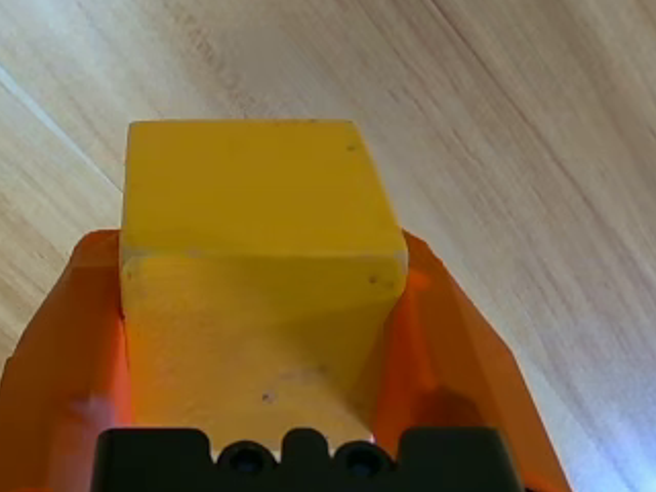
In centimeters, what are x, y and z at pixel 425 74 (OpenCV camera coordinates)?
(2.5, -4.5, 21.3)

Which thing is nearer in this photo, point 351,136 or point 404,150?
point 351,136

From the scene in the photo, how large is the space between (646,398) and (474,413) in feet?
0.69

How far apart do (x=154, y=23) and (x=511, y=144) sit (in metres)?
0.10

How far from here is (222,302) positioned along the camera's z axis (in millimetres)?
119

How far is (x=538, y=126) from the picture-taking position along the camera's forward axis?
0.742 feet

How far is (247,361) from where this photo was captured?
12.7cm

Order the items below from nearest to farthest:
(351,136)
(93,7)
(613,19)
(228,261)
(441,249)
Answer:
(228,261)
(351,136)
(93,7)
(613,19)
(441,249)

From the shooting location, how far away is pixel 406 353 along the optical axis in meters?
0.12

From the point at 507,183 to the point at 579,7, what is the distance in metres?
0.05

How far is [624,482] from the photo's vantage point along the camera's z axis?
12.36 inches

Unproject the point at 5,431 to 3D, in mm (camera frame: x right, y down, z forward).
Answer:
(-39, 23, 94)

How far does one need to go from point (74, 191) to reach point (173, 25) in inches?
2.17

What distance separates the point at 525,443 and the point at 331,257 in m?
0.04

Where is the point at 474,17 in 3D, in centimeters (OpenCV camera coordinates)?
(3.6, -5.8, 20.6)

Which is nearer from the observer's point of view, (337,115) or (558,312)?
(337,115)

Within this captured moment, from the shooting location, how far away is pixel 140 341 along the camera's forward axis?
0.398 feet

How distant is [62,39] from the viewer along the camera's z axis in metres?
0.19

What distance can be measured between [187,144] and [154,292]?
28 millimetres

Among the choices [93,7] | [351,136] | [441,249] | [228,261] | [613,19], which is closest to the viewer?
[228,261]

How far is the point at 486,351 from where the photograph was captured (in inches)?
4.50

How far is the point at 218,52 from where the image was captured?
0.659ft

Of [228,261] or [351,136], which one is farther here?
[351,136]
